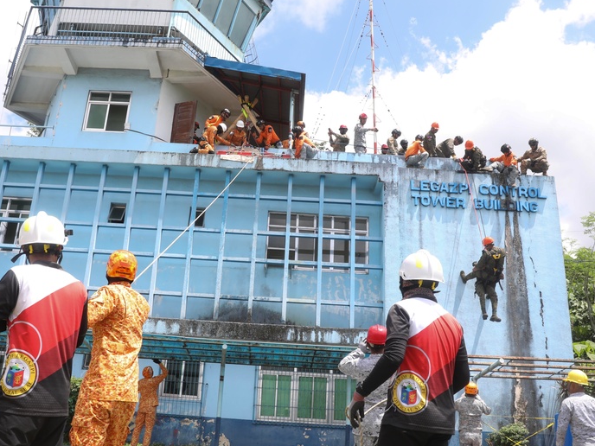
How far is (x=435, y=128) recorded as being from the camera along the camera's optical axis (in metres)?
15.3

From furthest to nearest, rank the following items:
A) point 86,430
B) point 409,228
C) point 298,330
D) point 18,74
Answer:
point 18,74 > point 409,228 > point 298,330 > point 86,430

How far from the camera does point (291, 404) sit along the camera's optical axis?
13501 mm

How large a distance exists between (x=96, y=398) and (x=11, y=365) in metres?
0.71

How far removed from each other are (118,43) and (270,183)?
552 centimetres

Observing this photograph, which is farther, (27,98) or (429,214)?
(27,98)

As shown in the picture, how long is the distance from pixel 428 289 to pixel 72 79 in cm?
1494

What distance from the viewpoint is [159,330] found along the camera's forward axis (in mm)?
11948

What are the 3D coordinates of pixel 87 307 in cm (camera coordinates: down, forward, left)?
(57, 386, 141)

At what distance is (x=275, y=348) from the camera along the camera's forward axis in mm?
11667

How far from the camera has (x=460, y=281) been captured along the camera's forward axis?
13663 mm

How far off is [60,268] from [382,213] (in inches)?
438

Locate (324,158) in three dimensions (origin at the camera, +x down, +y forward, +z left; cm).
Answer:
(-165, 1516, -69)

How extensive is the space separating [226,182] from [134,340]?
34.7 feet

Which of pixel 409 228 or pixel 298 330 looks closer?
pixel 298 330

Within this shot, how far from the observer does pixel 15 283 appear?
339 centimetres

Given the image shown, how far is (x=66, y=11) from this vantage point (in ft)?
54.0

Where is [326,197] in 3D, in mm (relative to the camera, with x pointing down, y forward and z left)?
(-624, 14519, -708)

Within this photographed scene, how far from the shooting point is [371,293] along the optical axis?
1370 cm

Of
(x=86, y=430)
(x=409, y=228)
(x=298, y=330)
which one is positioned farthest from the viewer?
(x=409, y=228)

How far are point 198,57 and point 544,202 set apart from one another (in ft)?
31.6

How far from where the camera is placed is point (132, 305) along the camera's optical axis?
4.25 metres

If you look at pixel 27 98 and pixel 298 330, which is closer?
pixel 298 330
